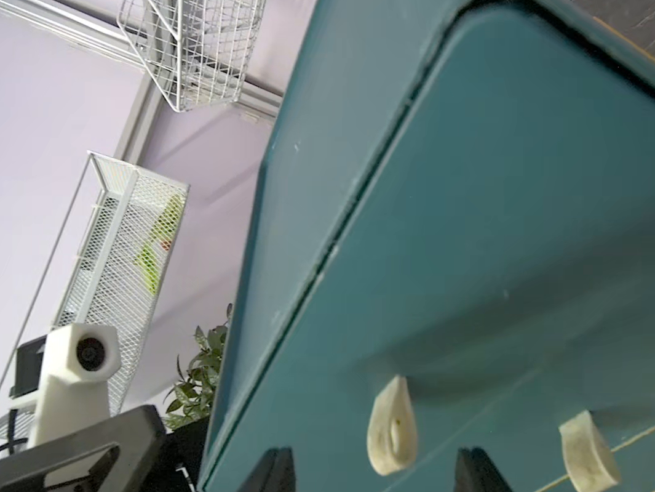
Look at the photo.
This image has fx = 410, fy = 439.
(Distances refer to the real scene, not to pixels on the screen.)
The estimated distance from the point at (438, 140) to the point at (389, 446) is 7.5 cm.
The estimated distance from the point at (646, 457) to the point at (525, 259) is 14.6 cm.
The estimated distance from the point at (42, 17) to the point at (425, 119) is 79.1 cm.
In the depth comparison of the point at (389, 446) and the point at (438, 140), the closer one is the point at (438, 140).
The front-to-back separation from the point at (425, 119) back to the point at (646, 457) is 10.1 cm.
